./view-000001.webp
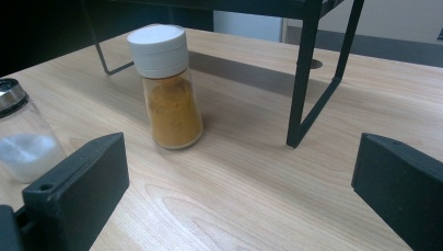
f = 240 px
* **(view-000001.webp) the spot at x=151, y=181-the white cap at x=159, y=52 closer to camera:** the white cap at x=159, y=52
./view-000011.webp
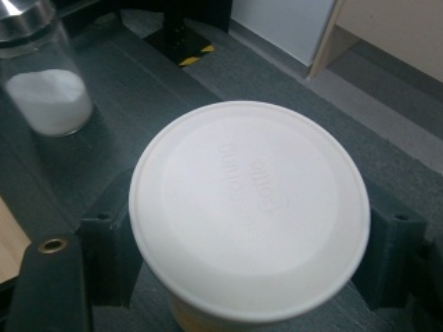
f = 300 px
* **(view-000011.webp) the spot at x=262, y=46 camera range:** 214.4 cm
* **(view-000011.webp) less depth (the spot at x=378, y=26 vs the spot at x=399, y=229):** the spot at x=399, y=229
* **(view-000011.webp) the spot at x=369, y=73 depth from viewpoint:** 200.3 cm
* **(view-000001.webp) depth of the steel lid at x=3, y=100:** 26.7 cm
